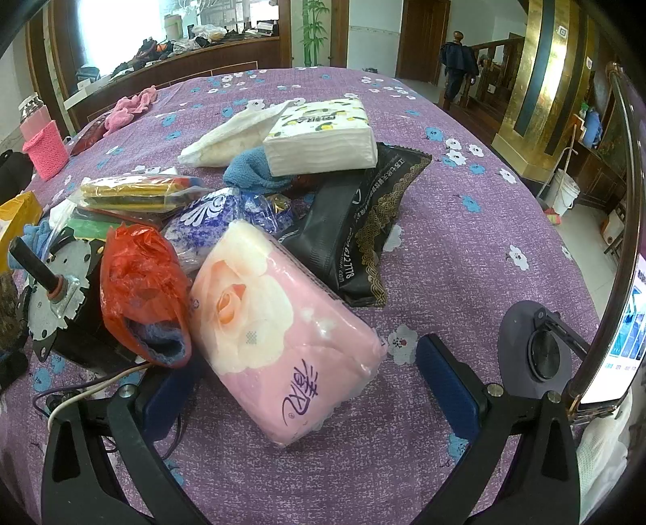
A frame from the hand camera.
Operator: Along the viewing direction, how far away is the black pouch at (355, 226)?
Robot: 12 cm from the camera.
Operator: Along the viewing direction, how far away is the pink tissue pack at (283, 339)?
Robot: 8 cm from the camera.
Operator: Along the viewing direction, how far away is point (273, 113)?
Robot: 18 cm from the camera.
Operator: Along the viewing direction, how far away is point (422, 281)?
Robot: 13 cm from the camera.
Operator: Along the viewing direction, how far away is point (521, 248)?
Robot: 15 cm from the camera.
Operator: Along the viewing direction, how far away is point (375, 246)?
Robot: 14 cm from the camera.
